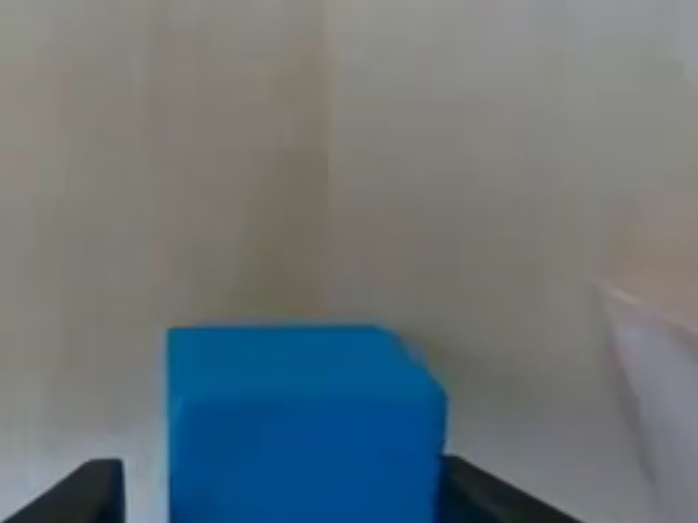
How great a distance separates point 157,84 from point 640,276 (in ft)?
0.236

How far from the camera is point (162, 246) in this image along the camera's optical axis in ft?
0.391

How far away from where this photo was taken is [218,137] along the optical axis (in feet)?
0.389

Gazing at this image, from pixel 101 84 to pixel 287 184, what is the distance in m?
0.027

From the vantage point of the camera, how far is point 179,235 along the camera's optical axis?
0.392ft

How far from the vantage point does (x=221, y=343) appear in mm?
113

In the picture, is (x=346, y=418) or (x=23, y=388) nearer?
(x=346, y=418)

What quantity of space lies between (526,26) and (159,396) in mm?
69

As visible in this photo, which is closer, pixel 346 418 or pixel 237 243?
pixel 346 418

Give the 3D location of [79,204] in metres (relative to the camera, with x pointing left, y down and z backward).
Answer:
(0.036, -0.008, -0.116)

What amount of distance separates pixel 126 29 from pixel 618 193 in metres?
0.069

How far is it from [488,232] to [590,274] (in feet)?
0.053

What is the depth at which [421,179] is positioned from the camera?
0.125 m

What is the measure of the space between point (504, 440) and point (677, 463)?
0.088 ft

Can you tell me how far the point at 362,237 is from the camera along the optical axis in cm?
12.5

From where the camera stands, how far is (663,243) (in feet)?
0.438

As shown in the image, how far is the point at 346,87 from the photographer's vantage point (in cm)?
12.1

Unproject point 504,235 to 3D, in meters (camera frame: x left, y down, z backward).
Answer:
(-0.021, -0.003, -0.129)

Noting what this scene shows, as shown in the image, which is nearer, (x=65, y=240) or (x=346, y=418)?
(x=346, y=418)

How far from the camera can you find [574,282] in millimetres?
132

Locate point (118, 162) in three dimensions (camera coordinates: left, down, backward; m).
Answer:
(0.030, -0.013, -0.116)
